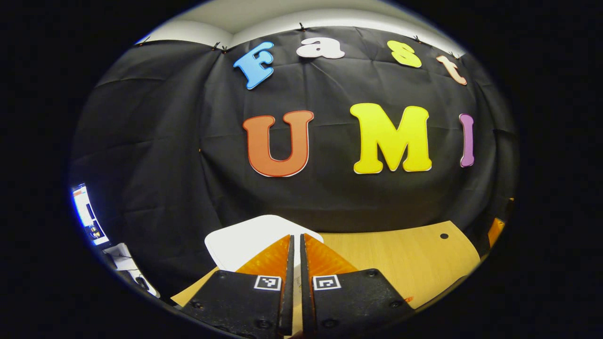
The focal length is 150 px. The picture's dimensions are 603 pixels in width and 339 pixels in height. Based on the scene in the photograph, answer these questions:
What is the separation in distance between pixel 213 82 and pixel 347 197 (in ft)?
3.153

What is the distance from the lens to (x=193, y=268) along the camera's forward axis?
0.499 metres

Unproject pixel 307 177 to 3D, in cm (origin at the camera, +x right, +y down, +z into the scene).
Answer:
(2.6, 1.4, 54.5)

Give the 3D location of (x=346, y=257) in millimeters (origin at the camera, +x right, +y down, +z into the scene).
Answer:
(172, 350, 459)

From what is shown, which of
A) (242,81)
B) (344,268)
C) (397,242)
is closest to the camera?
(344,268)

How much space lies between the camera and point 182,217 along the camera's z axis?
1.760 ft

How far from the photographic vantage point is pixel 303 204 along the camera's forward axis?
1.857 ft

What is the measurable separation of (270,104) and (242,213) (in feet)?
1.888

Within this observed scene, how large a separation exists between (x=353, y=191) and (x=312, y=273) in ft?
1.564

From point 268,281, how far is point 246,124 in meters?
0.635

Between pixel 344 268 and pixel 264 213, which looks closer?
pixel 344 268

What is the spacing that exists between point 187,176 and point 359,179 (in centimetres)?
76.0

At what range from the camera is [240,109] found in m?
0.577

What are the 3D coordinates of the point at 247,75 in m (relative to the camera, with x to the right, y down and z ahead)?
(-0.250, -0.533, 0.537)

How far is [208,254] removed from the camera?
1.979 feet

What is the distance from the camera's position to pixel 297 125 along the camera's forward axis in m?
0.528

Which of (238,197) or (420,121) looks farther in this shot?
(238,197)

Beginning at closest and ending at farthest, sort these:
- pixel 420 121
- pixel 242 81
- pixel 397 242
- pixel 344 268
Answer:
pixel 344 268 < pixel 420 121 < pixel 397 242 < pixel 242 81

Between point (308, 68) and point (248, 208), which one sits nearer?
point (308, 68)

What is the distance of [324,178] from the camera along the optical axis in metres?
0.531

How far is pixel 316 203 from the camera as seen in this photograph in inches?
21.74

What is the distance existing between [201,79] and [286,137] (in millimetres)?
726

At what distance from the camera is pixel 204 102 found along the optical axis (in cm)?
61.7
